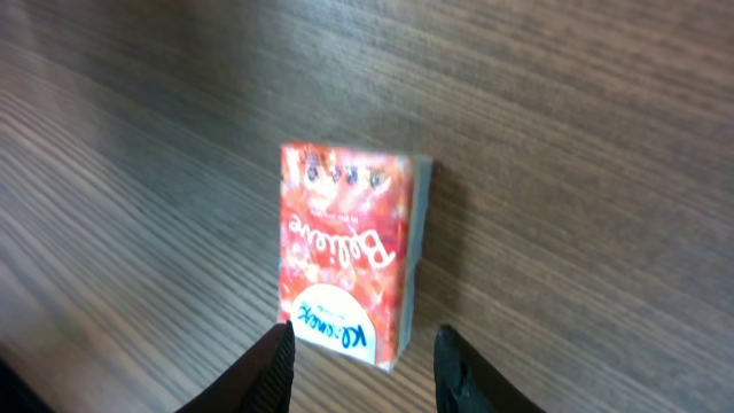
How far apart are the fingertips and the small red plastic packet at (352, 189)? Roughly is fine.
about 5 cm

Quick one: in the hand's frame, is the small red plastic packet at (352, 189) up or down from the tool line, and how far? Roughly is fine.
3 cm up

